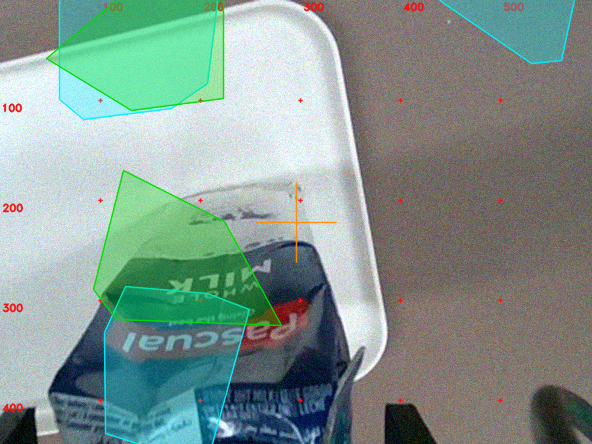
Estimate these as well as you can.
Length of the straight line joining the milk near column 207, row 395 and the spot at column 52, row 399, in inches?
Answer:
1.4 inches
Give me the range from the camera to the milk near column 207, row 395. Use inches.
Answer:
4.9 inches
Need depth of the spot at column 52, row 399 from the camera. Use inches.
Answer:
5.0 inches
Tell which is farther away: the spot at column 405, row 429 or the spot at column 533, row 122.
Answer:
The spot at column 533, row 122
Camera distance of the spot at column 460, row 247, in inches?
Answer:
13.1 inches
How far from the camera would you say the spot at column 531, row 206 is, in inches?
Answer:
12.9 inches
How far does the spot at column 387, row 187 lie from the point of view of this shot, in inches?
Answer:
12.6 inches
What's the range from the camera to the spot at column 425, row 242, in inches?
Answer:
13.1 inches
